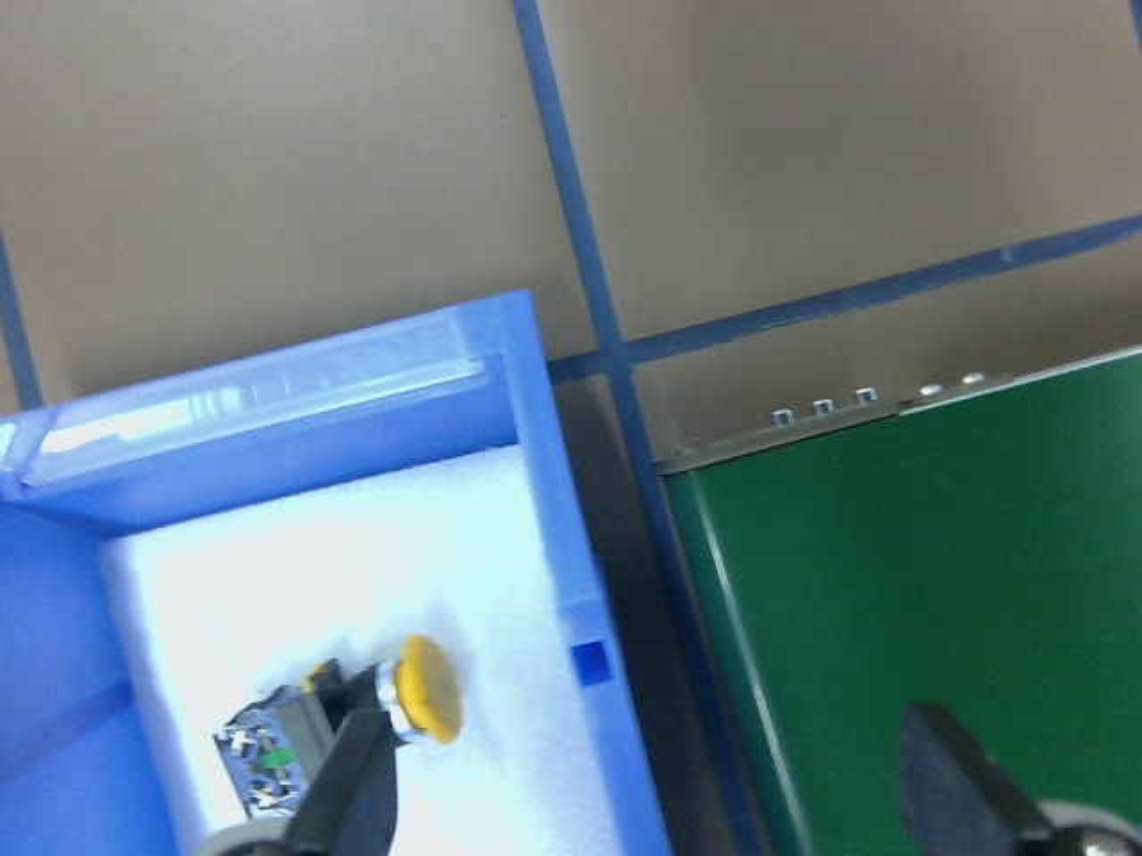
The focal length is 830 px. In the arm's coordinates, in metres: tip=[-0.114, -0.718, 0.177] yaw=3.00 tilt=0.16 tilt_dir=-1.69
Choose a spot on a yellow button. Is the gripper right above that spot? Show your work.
Yellow button: at (425, 676)
Spot straight below the gripper: (629, 676)
Error right in the picture ≈ -0.066 m
Error up in the picture ≈ -0.019 m
Picture right, in the arm's axes = (cos(yaw), sin(yaw)) = (cos(3.00), sin(3.00)) = (-0.990, 0.141)
Picture up, in the arm's axes = (-sin(yaw), cos(yaw)) = (-0.141, -0.990)
Move = error right * picture right + error up * picture up = -0.066 * (-0.990, 0.141) + (-0.019) * (-0.141, -0.990) = (0.068, 0.010) m
Target = tip + move = (-0.114, -0.718) + (0.068, 0.010) = (-0.046, -0.708) m
Length of the move = sqrt(0.068^2 + 0.010^2) = 0.069 m
Lined up (within 0.02 m)? 0.069 >= 0.02, so no
